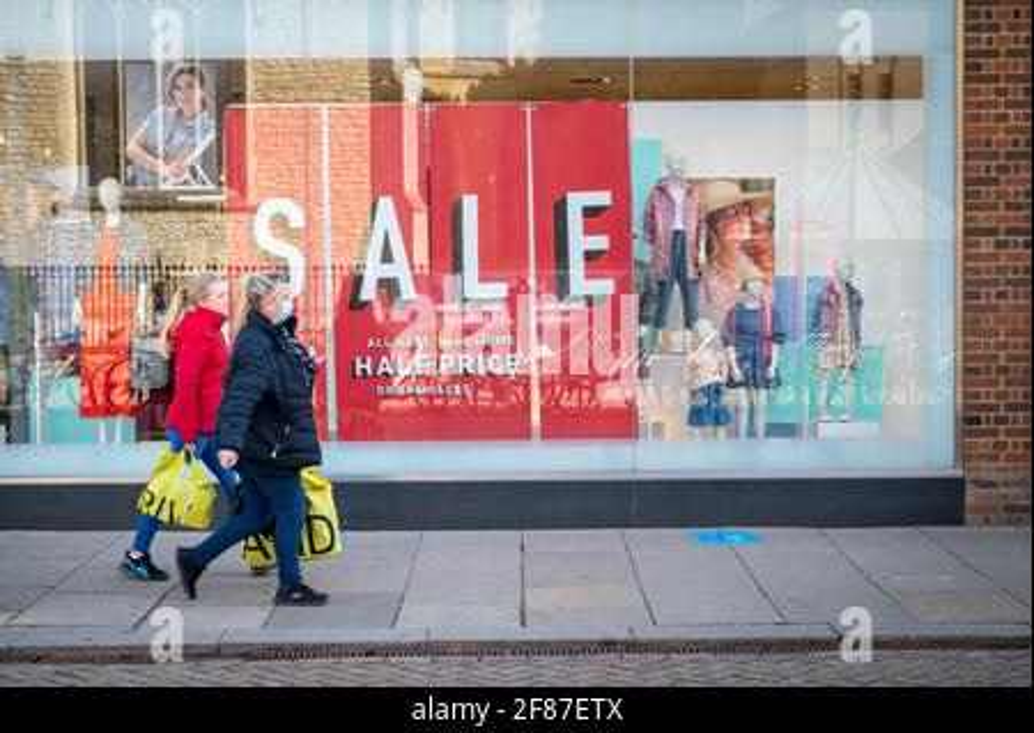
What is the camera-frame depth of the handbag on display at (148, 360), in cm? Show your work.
Edges: (150, 336), (150, 391)
True size parallel to the image plane: about 39.4 cm
Size in pixels = 391 - 336 = 55 px
Focal length: about 1560 px
Depth = focal length * true size / size in pixels = 1560 * 39.4 / 55 = 1117.5 cm
